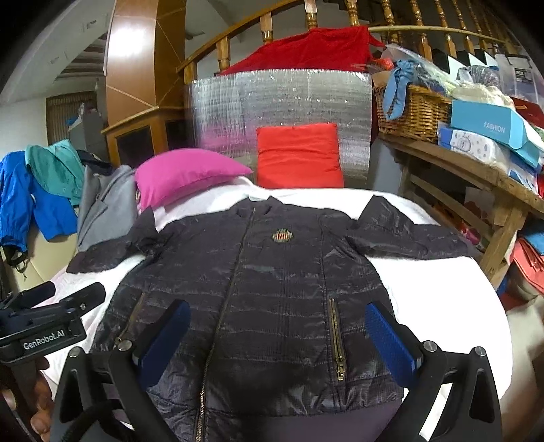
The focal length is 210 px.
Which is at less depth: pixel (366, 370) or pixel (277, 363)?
pixel (366, 370)

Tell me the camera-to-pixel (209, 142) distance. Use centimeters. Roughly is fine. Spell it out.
one hundred three centimetres

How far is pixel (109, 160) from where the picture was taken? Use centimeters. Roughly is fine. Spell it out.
eighty-six centimetres

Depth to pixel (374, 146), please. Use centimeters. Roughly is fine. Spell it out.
ninety-eight centimetres

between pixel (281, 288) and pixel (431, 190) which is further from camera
pixel (431, 190)

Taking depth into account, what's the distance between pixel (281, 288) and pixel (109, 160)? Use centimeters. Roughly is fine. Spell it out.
one hundred twenty-three centimetres

